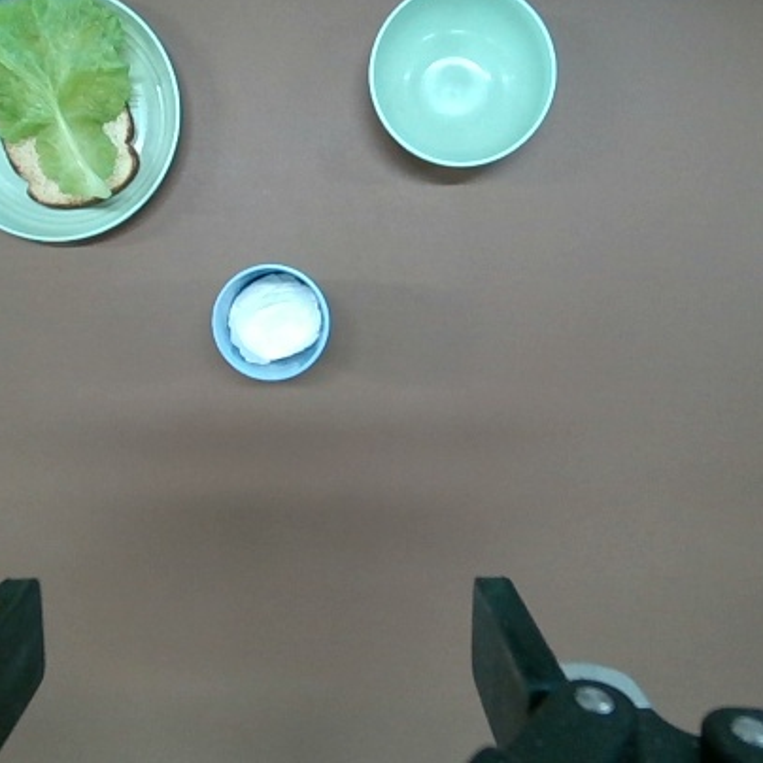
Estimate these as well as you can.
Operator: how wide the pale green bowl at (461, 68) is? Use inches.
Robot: Around 5.2 inches.
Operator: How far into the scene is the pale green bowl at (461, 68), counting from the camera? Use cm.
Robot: Around 56.7 centimeters.
